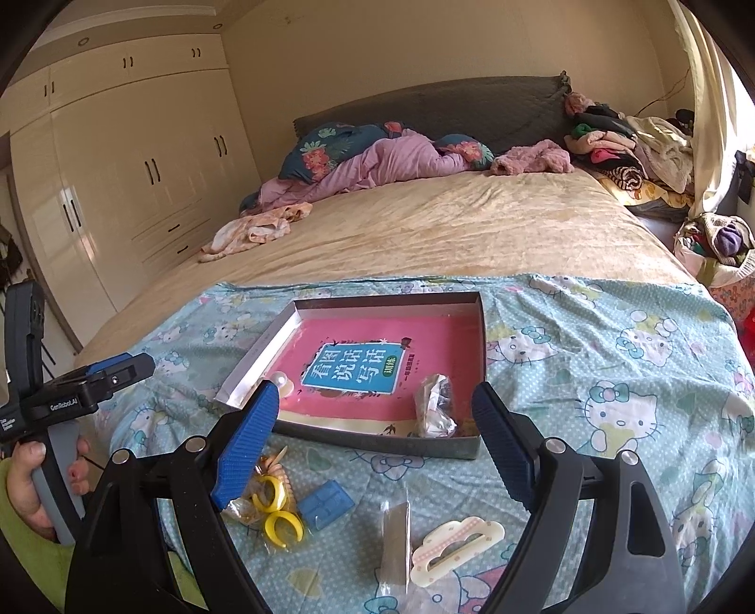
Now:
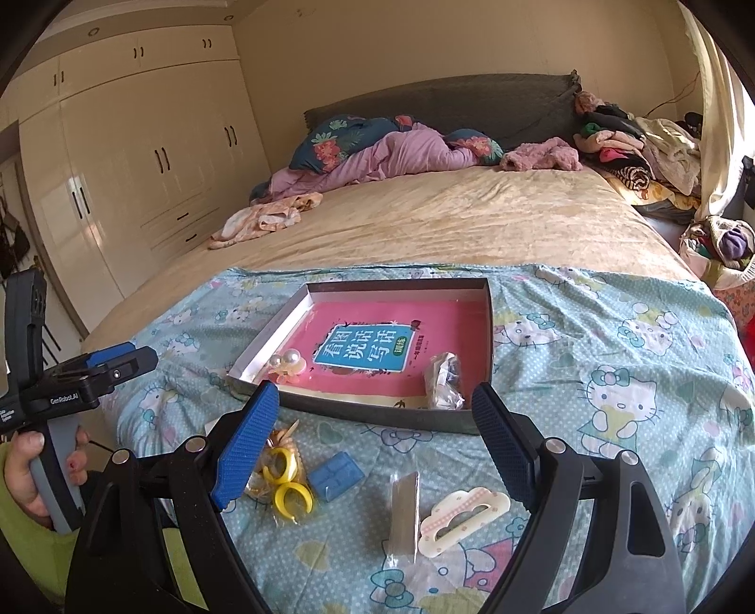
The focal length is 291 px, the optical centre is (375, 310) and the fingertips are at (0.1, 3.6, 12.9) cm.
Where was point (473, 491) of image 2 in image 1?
[466, 521]
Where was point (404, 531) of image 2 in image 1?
[396, 561]
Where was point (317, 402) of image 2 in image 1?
[305, 428]
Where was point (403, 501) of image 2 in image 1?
[394, 531]
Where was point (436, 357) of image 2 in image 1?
[427, 380]
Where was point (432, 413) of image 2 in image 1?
[423, 441]
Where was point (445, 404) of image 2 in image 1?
[436, 430]
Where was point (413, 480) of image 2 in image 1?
[404, 510]
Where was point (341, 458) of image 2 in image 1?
[330, 487]
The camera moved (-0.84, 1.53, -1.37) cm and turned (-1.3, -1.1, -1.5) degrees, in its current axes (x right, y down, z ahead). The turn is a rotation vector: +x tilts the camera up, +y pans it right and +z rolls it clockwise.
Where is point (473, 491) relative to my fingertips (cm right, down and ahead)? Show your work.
Same point in image 1: (466, 521)
Lens distortion: too large to triangulate
Estimated depth ≈ 18.0 cm
Right of the camera ≈ 7.5 cm
Down from the camera ≈ 13.8 cm
Offset = (right, down, depth) − fingertips = (7.5, 13.8, 18.0) − (0.1, 3.6, 12.9) = (7.4, 10.2, 5.1) cm
Between the fingers? no
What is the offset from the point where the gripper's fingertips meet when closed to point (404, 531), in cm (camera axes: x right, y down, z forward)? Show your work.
Same point in image 1: (396, 561)
Lens distortion: too large to triangulate
Estimated depth ≈ 17.0 cm
Right of the camera ≈ 2.2 cm
Down from the camera ≈ 16.6 cm
Offset = (right, down, depth) − fingertips = (2.2, 16.6, 17.0) − (0.1, 3.6, 12.9) = (2.1, 13.0, 4.1) cm
Between the fingers? no
